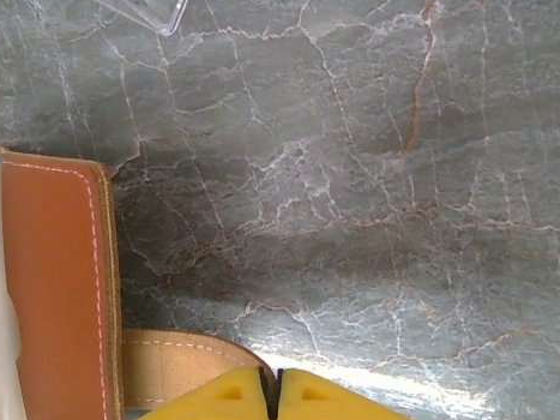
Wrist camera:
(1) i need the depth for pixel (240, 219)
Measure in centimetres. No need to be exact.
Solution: Roughly 14 centimetres from the viewpoint.
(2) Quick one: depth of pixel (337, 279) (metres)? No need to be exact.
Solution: The depth is 0.13 metres.
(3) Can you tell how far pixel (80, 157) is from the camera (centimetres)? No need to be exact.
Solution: It's about 15 centimetres away.
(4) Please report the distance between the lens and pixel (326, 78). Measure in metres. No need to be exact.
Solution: Roughly 0.12 metres from the viewpoint.
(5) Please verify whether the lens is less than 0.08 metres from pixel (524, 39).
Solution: no
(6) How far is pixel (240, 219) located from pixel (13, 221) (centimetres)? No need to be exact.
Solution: Straight line: 6 centimetres.
